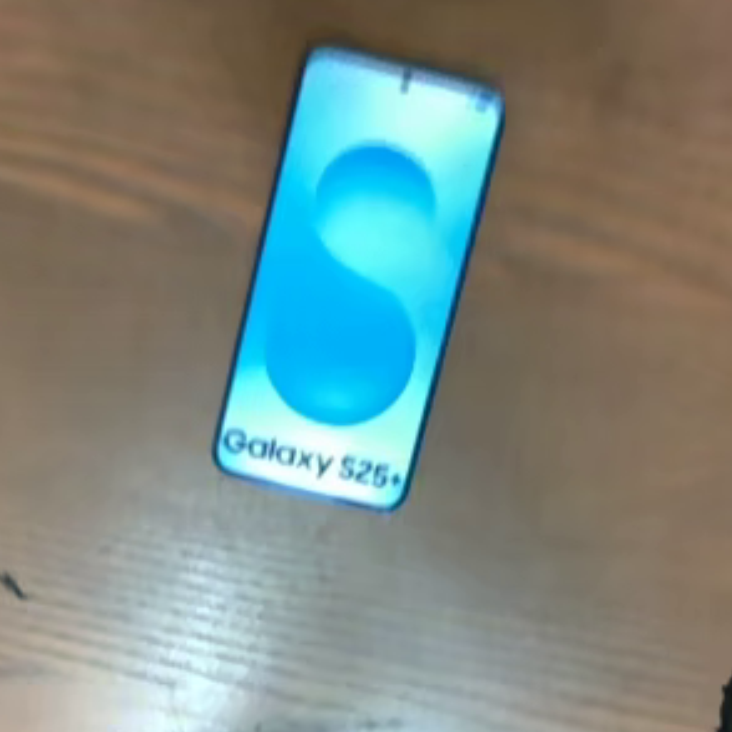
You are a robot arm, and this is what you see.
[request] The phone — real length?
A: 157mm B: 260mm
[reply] A
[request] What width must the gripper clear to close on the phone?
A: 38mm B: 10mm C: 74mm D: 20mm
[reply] C
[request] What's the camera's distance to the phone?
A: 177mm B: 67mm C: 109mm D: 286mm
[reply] D
